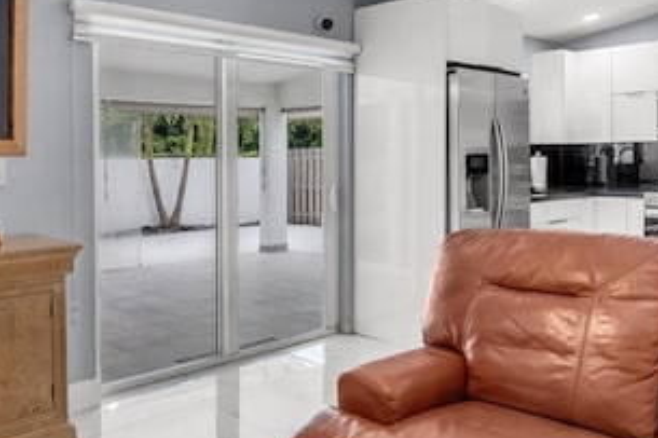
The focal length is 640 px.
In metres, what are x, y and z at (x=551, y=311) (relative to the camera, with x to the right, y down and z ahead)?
(0.70, 0.28, 2.06)

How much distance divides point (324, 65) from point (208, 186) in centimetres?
117

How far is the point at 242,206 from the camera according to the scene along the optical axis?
404 centimetres

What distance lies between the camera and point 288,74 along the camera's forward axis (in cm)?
418

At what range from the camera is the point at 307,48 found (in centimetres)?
412

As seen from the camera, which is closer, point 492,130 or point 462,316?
point 462,316

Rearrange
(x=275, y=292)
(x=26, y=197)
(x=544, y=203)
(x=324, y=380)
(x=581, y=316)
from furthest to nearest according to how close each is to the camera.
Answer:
(x=544, y=203) > (x=275, y=292) > (x=324, y=380) > (x=26, y=197) > (x=581, y=316)

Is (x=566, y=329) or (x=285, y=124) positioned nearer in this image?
(x=566, y=329)

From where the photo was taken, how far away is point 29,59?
299 centimetres

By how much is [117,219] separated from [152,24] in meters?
1.06

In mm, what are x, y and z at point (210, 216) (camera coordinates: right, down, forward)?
(-723, -27, 3923)

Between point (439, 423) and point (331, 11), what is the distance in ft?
10.4

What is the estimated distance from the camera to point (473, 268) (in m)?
2.32

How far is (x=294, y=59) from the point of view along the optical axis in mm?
4098

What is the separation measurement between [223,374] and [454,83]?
225 centimetres

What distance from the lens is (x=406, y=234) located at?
168 inches

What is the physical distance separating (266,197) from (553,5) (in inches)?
119

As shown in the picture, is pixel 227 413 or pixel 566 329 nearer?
pixel 566 329

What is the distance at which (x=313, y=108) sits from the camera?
172 inches

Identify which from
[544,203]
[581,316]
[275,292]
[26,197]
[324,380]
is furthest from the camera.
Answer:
[544,203]

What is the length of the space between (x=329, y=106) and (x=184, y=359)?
1.90m

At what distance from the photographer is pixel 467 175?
4.17 m

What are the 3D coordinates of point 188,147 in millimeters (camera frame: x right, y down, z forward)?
(-831, -433, 3774)
